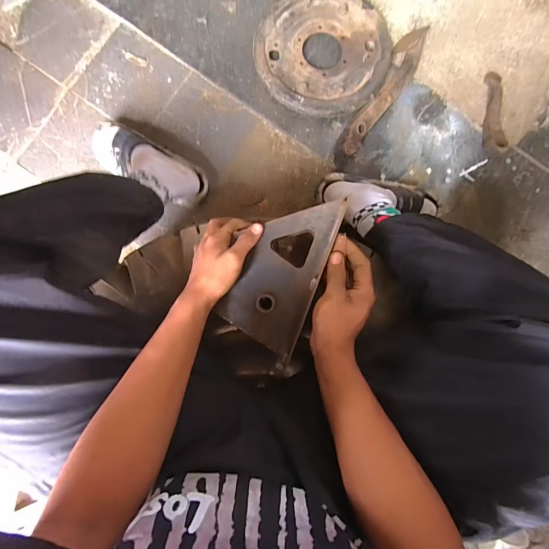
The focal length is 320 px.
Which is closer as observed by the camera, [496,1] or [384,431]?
[384,431]

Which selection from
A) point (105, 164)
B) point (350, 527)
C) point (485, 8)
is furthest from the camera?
point (485, 8)

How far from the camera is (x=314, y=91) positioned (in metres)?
0.671

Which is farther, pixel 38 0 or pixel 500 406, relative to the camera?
pixel 38 0

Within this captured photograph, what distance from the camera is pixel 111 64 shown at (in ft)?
2.148

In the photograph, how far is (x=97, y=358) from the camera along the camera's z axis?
1.166 ft

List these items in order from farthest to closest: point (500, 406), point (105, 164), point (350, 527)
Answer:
point (105, 164) > point (500, 406) > point (350, 527)

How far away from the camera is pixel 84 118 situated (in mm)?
657

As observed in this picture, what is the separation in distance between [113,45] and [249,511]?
0.858 meters

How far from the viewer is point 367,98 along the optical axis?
26.29 inches

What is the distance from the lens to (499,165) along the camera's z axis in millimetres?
717

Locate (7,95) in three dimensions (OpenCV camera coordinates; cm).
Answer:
(-56.6, -37.9, 63.8)

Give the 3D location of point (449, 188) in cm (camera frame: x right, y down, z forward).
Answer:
(39.2, -19.5, 72.0)

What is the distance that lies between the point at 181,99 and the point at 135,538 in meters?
0.729

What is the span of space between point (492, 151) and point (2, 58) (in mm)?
1072

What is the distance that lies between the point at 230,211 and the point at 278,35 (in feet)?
1.281

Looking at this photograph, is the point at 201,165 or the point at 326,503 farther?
the point at 201,165

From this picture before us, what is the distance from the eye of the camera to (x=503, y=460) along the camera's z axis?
360 mm

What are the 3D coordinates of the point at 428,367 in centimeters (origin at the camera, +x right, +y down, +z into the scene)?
(19.1, 11.4, 40.5)

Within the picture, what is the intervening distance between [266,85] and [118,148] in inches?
13.06

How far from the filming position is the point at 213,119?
26.79 inches

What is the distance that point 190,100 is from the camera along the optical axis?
0.673m

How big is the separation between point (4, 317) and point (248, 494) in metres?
0.304
